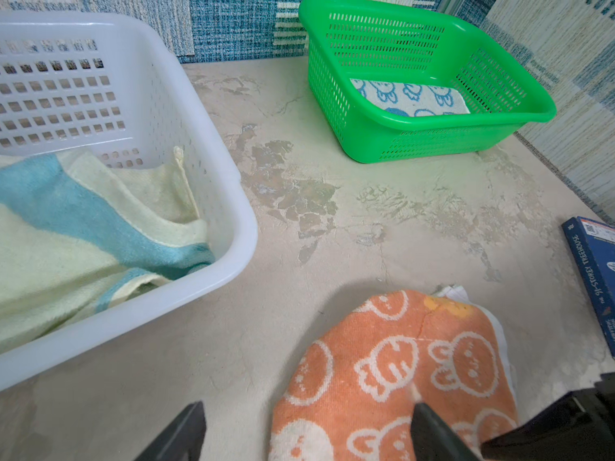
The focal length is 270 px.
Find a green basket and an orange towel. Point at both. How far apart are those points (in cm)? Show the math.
Green basket: at (376, 41), depth ≈ 47.2 cm
Orange towel: at (411, 337), depth ≈ 23.3 cm
Offset in the image plane ≈ 39.7 cm
Depth offset = 47.2 − 23.3 = 23.9 cm
Total distance = √(offset in the image plane² + depth offset²) = √(39.7² + 23.9²) = 46.3 cm
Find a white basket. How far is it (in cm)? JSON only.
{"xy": [47, 81], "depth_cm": 24.1}
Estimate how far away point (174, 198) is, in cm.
23.8
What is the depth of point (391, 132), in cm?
32.0
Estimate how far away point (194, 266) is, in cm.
19.9
